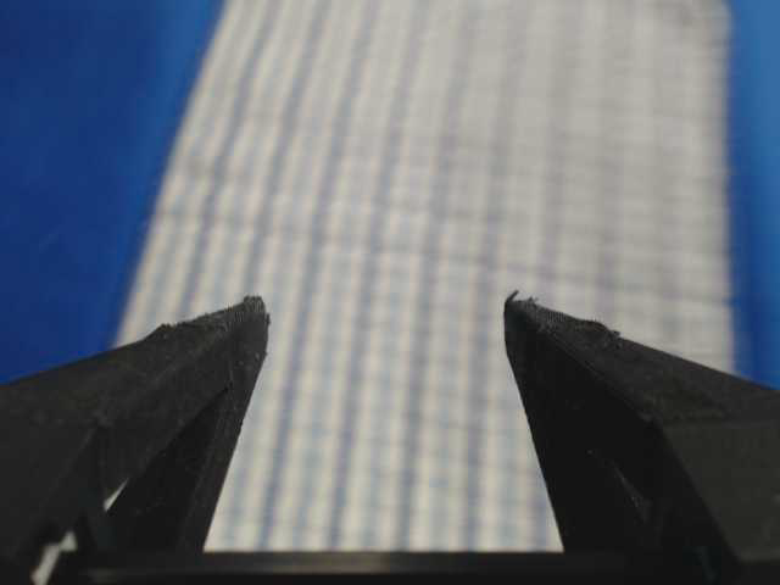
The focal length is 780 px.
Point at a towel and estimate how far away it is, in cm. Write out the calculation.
Pixel: (451, 183)
Endpoints: (137, 274), (728, 274)
Span in the image = 728 - 137 = 591 px
Actual span ≈ 26.3 cm
Distance = focal length * actual span / span in the image = 780 * 26.3 / 591 = 34.7 cm
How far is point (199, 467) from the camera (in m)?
0.133
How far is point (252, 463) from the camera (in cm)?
30.9
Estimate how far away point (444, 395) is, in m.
0.319
